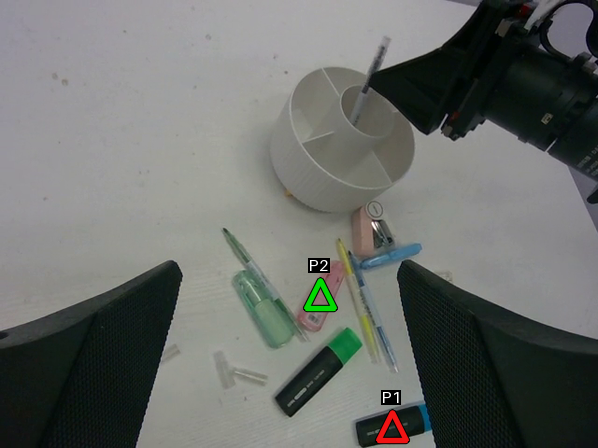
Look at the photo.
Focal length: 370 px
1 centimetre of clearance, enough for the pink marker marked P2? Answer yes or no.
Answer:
No
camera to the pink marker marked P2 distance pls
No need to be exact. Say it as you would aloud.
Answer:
Forty centimetres
